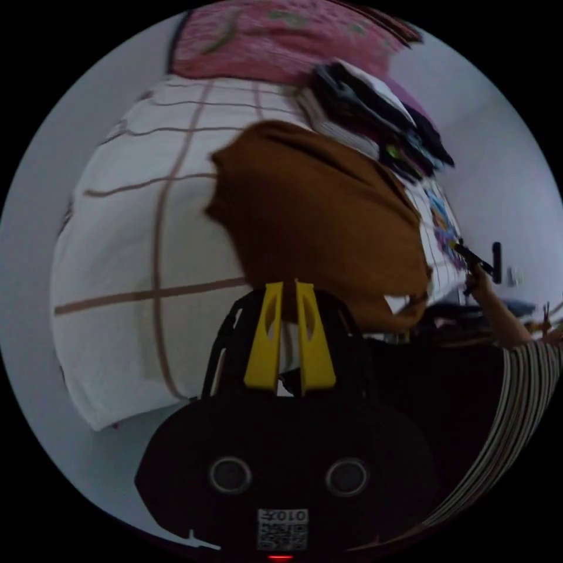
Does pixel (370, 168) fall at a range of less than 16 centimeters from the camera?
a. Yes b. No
b. No
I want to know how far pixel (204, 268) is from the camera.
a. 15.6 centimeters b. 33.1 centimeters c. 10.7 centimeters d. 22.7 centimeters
d. 22.7 centimeters
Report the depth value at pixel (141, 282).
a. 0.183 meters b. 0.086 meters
a. 0.183 meters
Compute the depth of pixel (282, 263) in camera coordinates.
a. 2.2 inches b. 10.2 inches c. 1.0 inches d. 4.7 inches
b. 10.2 inches
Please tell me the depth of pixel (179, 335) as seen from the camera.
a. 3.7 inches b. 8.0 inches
b. 8.0 inches
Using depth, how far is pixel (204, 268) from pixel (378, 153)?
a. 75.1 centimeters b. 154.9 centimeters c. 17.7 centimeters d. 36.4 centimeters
a. 75.1 centimeters
